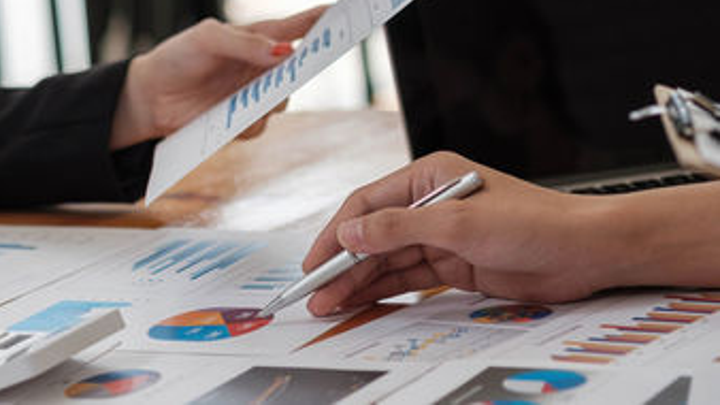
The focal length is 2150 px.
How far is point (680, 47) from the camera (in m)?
1.254
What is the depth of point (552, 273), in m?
1.004
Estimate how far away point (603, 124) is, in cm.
126.4
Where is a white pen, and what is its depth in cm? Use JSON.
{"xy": [354, 258], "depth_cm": 102.1}
